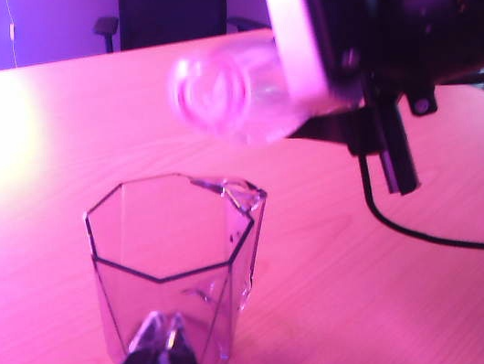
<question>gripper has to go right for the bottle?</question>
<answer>Yes</answer>
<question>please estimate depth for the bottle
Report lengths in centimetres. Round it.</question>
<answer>Approximately 19 centimeters</answer>
